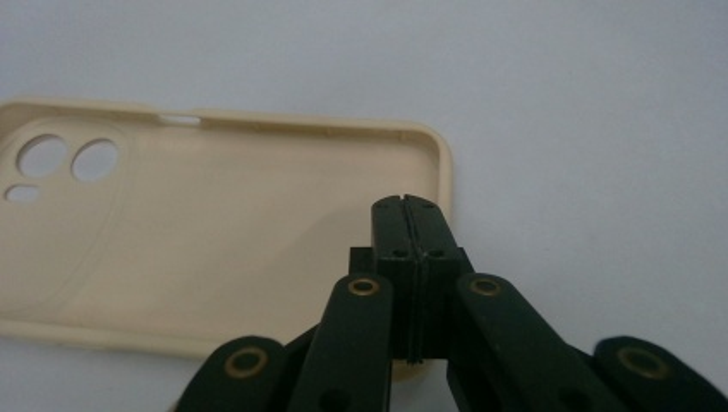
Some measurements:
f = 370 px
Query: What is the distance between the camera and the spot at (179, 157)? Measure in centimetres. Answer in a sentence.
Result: From the lens, the spot at (179, 157) is about 13.6 cm away.
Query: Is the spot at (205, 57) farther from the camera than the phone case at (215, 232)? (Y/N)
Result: Y
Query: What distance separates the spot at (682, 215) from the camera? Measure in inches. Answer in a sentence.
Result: The depth of the spot at (682, 215) is 4.6 in.
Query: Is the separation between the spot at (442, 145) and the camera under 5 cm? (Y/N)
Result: N
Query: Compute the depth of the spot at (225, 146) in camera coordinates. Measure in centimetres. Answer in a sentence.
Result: The camera is separated from the spot at (225, 146) by 13.7 cm.
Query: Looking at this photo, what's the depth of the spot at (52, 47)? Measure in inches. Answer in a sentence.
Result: Looking through the camera, the spot at (52, 47) is about 6.5 in away.
